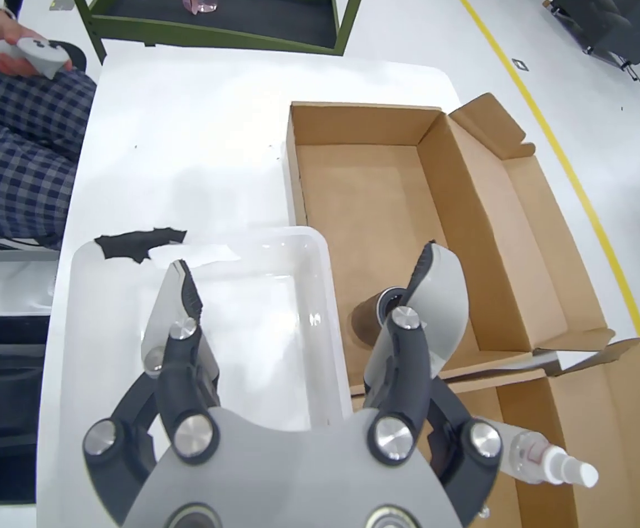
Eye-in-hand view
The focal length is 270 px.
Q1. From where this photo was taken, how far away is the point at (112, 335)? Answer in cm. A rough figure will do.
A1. 24 centimetres

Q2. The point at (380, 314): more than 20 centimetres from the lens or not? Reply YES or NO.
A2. YES

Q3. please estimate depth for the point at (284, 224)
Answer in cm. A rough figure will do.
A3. 33 centimetres

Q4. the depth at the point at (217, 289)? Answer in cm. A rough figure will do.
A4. 29 centimetres

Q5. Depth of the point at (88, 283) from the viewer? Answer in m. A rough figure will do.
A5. 0.20 metres

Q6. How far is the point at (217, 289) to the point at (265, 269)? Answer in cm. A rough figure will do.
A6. 6 centimetres

